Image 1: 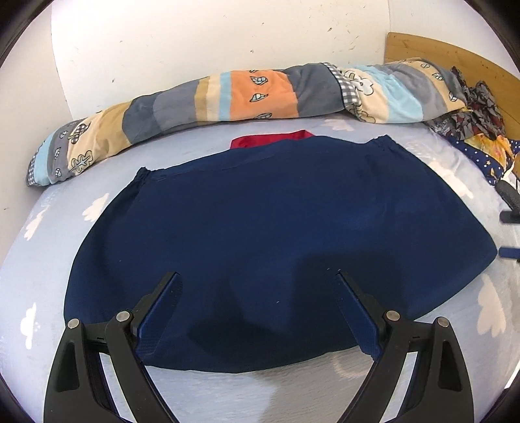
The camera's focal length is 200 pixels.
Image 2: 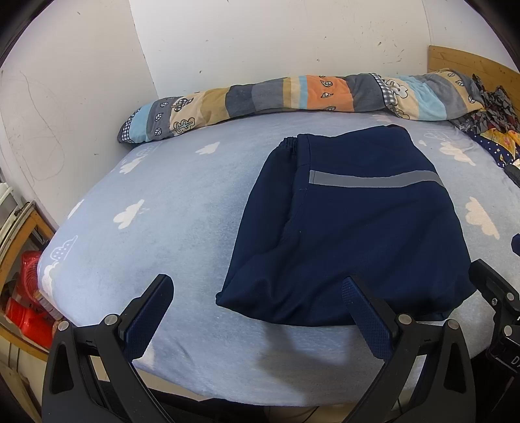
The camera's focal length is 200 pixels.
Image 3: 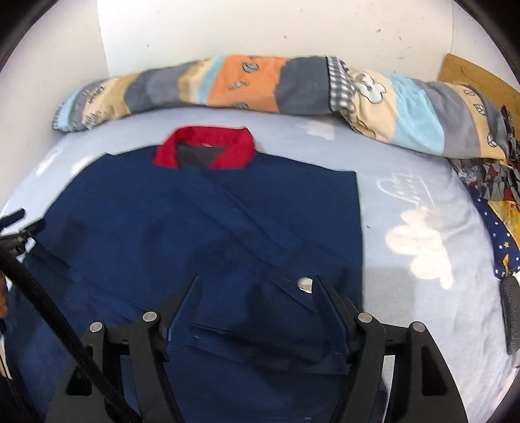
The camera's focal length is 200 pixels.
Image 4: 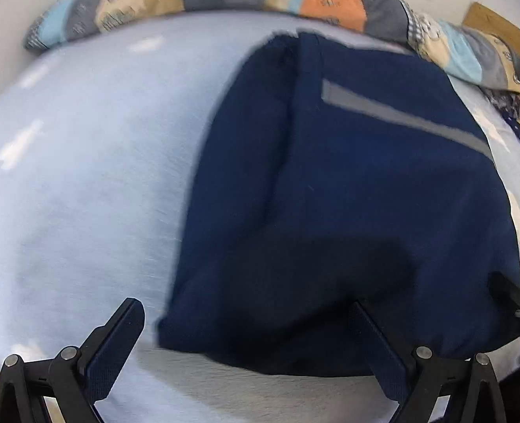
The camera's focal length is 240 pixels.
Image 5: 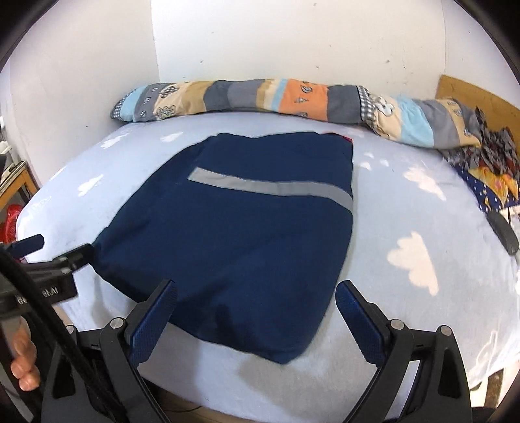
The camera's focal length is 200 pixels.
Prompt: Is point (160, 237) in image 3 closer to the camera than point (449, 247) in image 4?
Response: no

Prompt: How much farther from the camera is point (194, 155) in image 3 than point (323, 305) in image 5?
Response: 0.15m

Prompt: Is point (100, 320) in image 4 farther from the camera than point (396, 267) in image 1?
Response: no

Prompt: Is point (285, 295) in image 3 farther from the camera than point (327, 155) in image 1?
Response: no

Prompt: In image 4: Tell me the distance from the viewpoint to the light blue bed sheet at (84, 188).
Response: 0.17m

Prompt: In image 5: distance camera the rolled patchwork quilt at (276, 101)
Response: 0.61m

